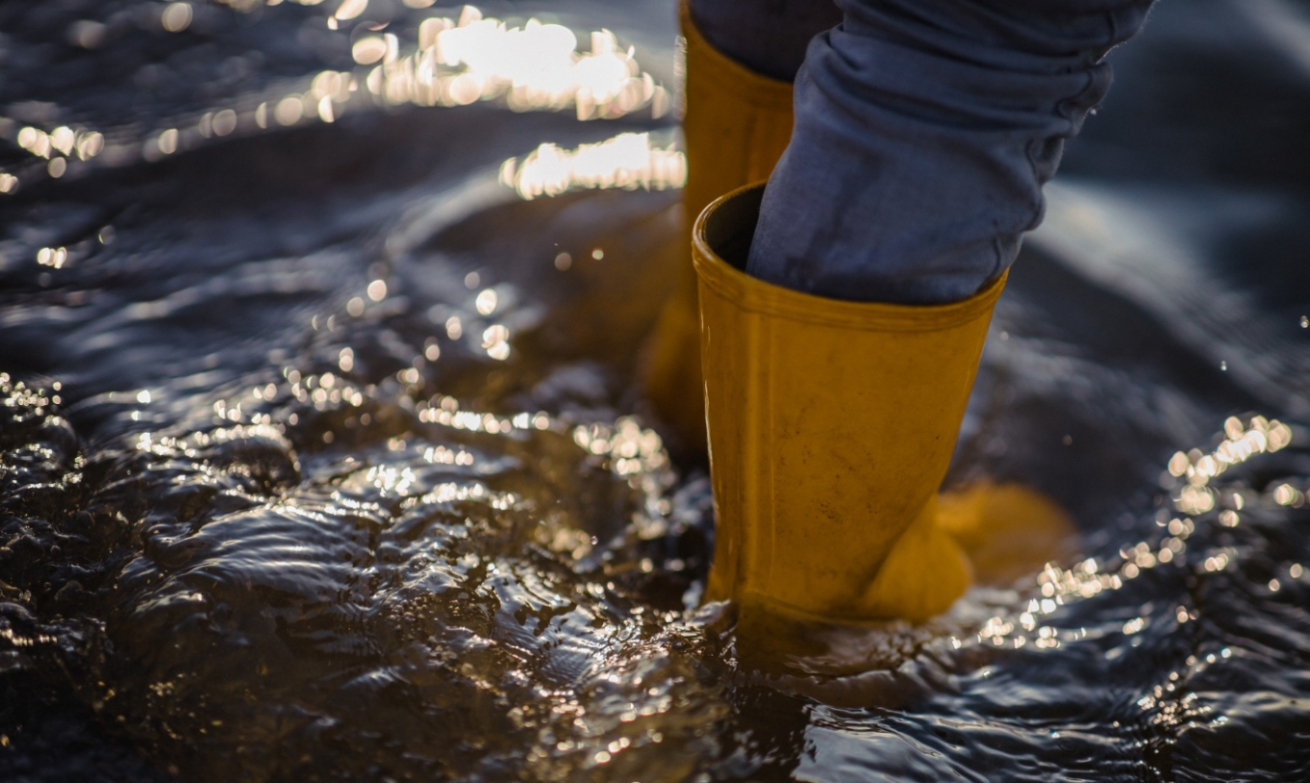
What's the camera depth reading for the yellow rubber boot at 830,435? (in mm) Number only.
564

Is point 913,354 in excess of 230 mm from the lens? Yes or no?
Yes

Which sits further from the lens, point 805,667 or point 950,175?
point 805,667

Depth to point 1061,59, please. (in mm) Number only.
510

How far apart are point 805,667 and the yellow rubber boot at 830,435 in real space, point to point? (in mm) Number only.
115

